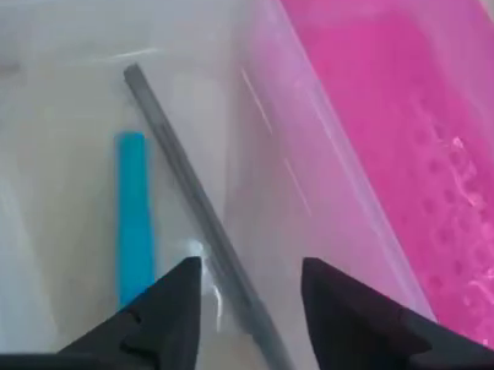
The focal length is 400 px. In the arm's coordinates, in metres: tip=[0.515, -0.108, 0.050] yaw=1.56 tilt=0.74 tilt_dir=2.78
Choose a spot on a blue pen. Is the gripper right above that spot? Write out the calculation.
Blue pen: at (137, 215)
Where the gripper would land: (198, 294)
Offset right in the image ≈ -0.027 m
Offset up in the image ≈ 0.027 m
Image right, in the arm's axes = (cos(yaw), sin(yaw)) = (cos(1.56), sin(1.56)) = (0.011, 1.000)
Image up, in the arm's axes = (-sin(yaw), cos(yaw)) = (-1.000, 0.011)
Move = offset right × image right + offset up × image up = -0.027 × (0.011, 1.000) + 0.027 × (-1.000, 0.011) = (-0.027, -0.027) m
New position = tip + move = (0.515, -0.108) + (-0.027, -0.027) = (0.488, -0.135) m
Distance to move = √((-0.027)² + (-0.027)²) = 0.038 m
Lined up (within 0.02 m)? 0.038 ≥ 0.02, so no
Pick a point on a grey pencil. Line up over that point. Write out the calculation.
Grey pencil: at (207, 232)
Where the gripper would land: (198, 294)
Offset right in the image ≈ 0.003 m
Offset up in the image ≈ 0.025 m
Image right, in the arm's axes = (cos(yaw), sin(yaw)) = (cos(1.56), sin(1.56)) = (0.011, 1.000)
Image up, in the arm's axes = (-sin(yaw), cos(yaw)) = (-1.000, 0.011)
Move = offset right × image right + offset up × image up = 0.003 × (0.011, 1.000) + 0.025 × (-1.000, 0.011) = (-0.025, 0.003) m
New position = tip + move = (0.515, -0.108) + (-0.025, 0.003) = (0.490, -0.105) m
Distance to move = √((-0.025)² + 0.003²) = 0.025 m
Already lined up (within 0.02 m)? 0.025 ≥ 0.02, so no
